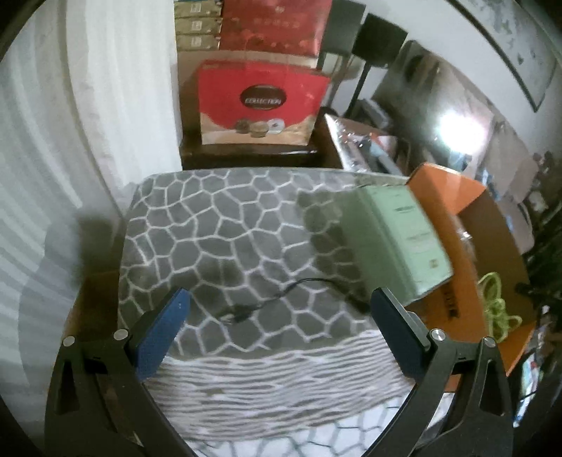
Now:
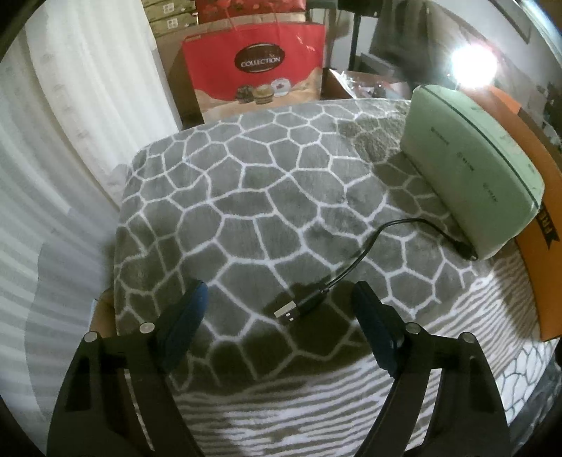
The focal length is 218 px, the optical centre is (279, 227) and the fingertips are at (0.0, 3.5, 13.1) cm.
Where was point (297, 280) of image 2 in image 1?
[237, 302]
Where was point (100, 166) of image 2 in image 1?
[115, 182]
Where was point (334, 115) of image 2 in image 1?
[298, 184]
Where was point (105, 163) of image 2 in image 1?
[119, 180]
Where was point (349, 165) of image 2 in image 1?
[293, 232]
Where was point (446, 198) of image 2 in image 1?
[359, 269]
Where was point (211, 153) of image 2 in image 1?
[201, 200]
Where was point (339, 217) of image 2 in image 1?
[273, 269]
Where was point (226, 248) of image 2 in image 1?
[199, 273]
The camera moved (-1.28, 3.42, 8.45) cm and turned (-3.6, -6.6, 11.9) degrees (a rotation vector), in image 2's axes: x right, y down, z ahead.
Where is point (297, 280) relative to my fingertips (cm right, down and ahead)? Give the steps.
Same point in image 1: (237, 302)
Lens distortion: small
Without the rotation = (237, 302) rotated by (3.6, 6.6, -11.9) degrees = (277, 291)
Parallax in x = 277 - 297 = -20 px
Pixels from centre = 277 - 279 = -2 px
Depth = (focal length · move right - pixels from centre · move ahead) / parallax = (218 · (-1.28) - (-2) · 8.45) / (-20) = (-279.04 - (-16.9)) / (-20) = -262.14 / (-20) = 13.1 cm
Right of the camera = (x - centre x) · depth / focal length = (297 - 279) · 13.1 / 218 = 1.1 cm
Down from the camera = (y - centre y) · depth / focal length = (280 - 227) · 13.1 / 218 = 3.2 cm
Offset = (right, down, depth) - fingertips = (1.1, 3.2, 13.1) - (0.0, 3.5, 13.1) = (1.1, -0.3, 0.0) cm
If I closed now, would that point be between the fingertips? yes
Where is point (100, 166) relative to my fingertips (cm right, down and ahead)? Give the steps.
Same point in image 1: (115, 182)
Lens distortion: too large to triangulate
Depth ≈ 17.2 cm
Right of the camera ≈ -19.7 cm
Down from the camera ≈ -6.7 cm
Offset = (right, down, depth) - fingertips = (-19.7, -6.7, 17.2) - (0.0, 3.5, 13.1) = (-19.7, -10.2, 4.1) cm
If I closed now, would that point be between the fingertips? no
